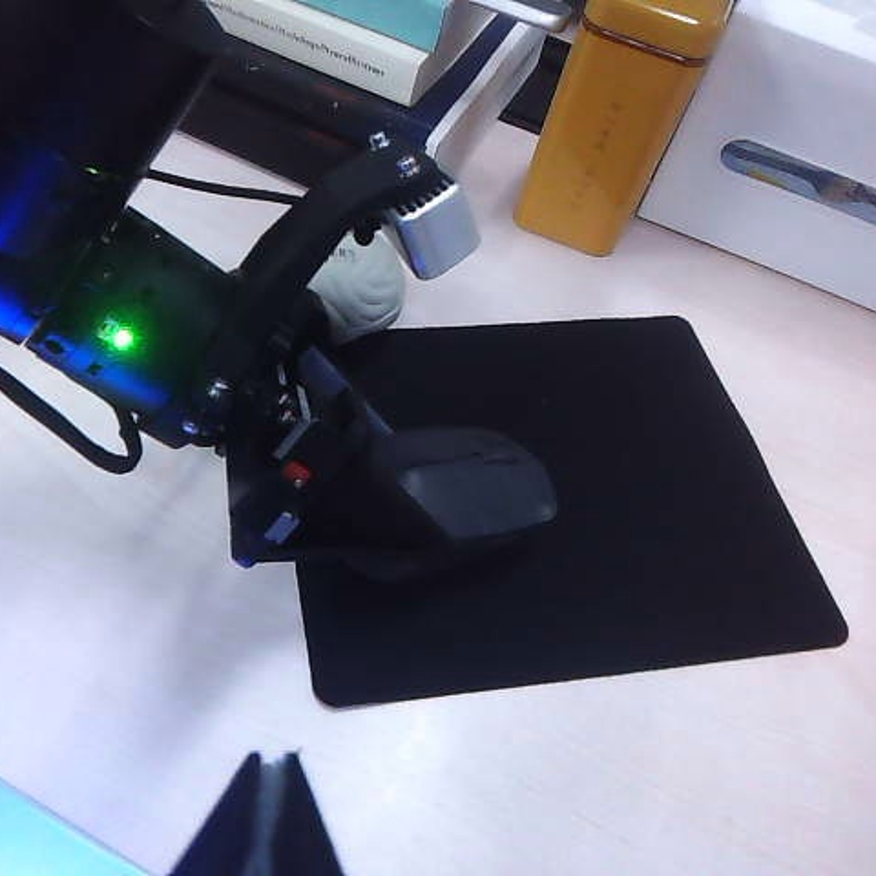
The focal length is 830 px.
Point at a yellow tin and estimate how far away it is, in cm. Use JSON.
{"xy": [615, 110], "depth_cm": 39.8}
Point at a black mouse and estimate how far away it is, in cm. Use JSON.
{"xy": [469, 490], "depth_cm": 31.1}
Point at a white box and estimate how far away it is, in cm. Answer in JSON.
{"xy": [813, 154], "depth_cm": 41.4}
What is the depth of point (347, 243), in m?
0.368
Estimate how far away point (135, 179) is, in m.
0.227
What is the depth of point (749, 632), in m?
0.338
